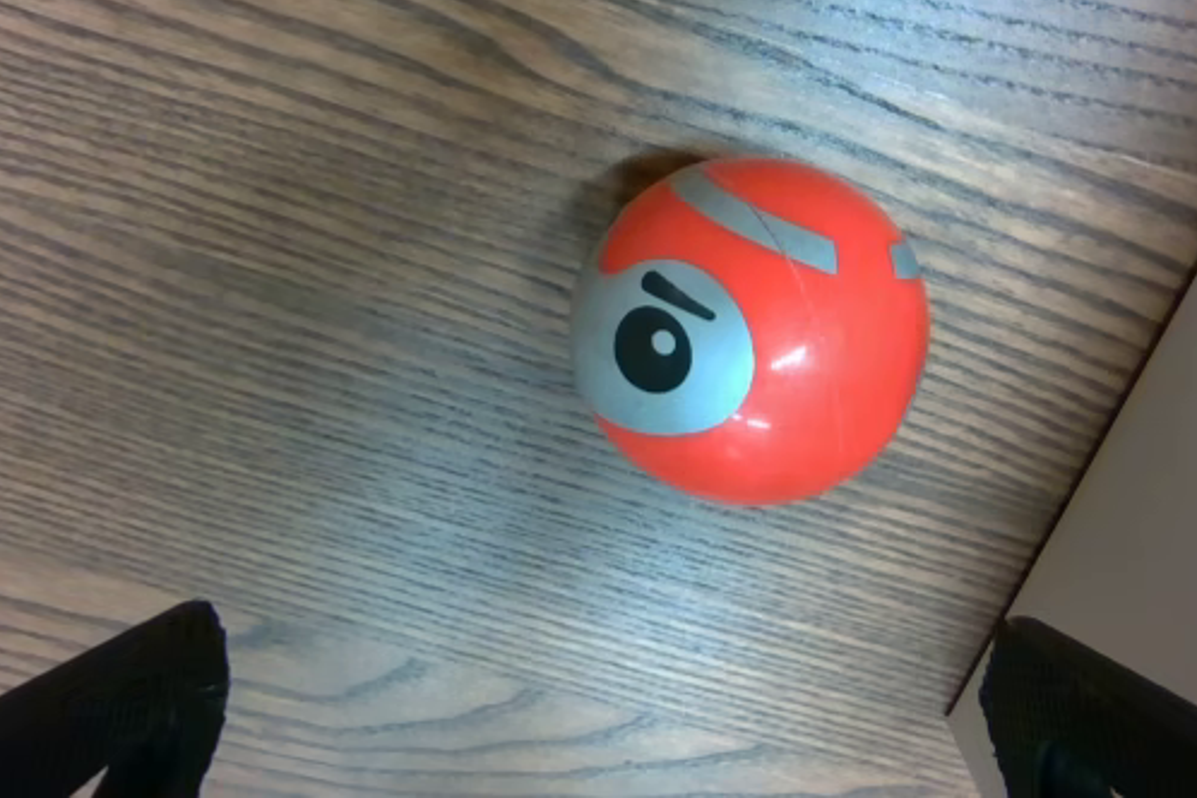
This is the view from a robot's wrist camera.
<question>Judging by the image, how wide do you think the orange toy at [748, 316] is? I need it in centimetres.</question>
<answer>5.3 centimetres</answer>
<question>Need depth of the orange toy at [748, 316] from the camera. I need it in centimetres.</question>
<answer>10.7 centimetres</answer>
